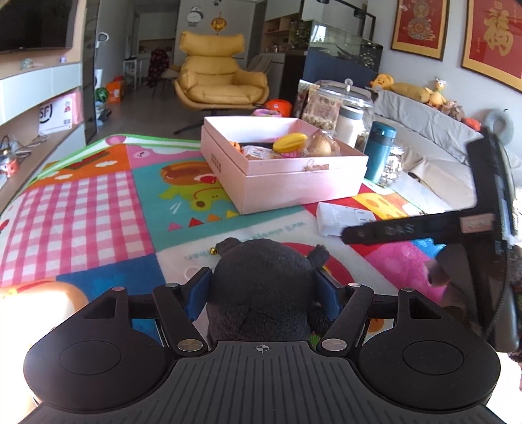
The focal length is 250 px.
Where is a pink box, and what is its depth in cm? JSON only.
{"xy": [258, 186], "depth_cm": 27.0}
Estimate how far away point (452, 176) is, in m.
1.03
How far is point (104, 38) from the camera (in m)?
1.77
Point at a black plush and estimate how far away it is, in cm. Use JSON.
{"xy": [261, 295], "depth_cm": 11.2}
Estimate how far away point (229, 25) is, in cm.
431.4
